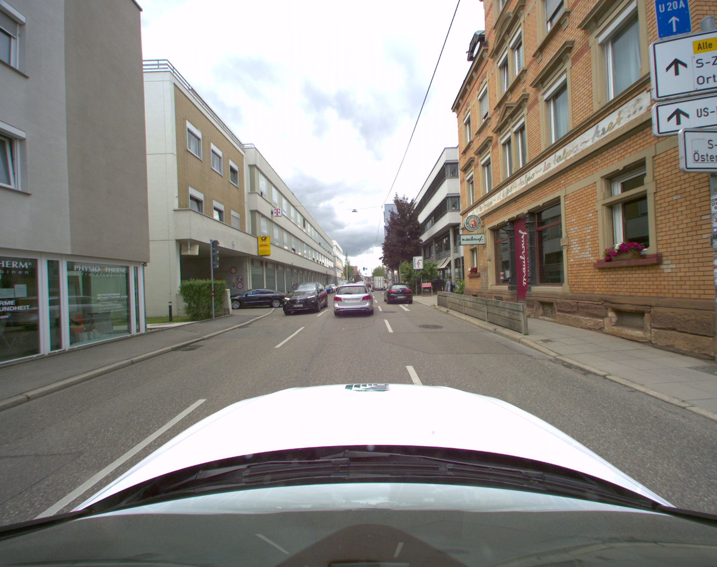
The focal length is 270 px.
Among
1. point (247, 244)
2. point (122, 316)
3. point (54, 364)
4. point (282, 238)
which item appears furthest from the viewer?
point (282, 238)

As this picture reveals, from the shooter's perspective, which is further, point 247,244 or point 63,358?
point 247,244

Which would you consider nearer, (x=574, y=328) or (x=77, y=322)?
(x=574, y=328)

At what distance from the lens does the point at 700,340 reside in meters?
4.57

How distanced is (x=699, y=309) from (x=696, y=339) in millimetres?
524

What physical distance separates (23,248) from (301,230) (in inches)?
1330

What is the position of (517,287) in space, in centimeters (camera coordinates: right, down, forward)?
(608, 21, 1062)

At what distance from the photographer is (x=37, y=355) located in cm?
650

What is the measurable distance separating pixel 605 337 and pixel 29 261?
1413 cm

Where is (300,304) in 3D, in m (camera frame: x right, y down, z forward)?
(-3.39, 1.22, 14.47)

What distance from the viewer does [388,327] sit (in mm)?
8904

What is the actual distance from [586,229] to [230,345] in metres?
9.94

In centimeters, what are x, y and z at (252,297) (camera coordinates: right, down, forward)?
(-777, 105, 1877)

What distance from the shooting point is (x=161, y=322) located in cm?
1207

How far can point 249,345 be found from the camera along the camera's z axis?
23.8ft

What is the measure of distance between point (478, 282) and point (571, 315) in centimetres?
644

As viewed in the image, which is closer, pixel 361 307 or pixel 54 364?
pixel 54 364

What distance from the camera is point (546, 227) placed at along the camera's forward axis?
31.1ft

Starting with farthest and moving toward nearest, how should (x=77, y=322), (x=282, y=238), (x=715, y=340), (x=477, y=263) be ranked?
1. (x=282, y=238)
2. (x=477, y=263)
3. (x=77, y=322)
4. (x=715, y=340)

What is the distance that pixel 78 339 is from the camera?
7701mm

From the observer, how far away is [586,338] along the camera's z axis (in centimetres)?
610

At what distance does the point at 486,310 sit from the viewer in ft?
29.6

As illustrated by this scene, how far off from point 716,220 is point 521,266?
6339mm
